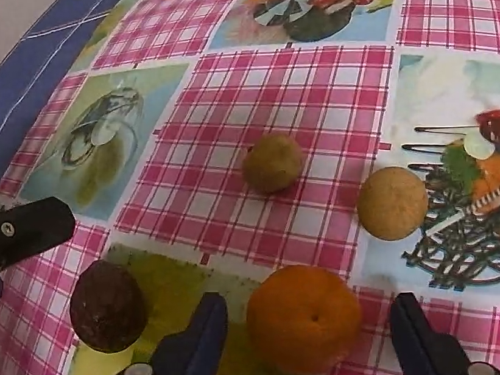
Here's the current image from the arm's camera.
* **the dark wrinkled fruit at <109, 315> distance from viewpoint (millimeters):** 125
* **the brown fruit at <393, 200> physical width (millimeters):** 25
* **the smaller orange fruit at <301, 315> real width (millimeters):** 36
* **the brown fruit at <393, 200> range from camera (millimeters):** 123
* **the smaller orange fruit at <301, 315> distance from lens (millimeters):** 105
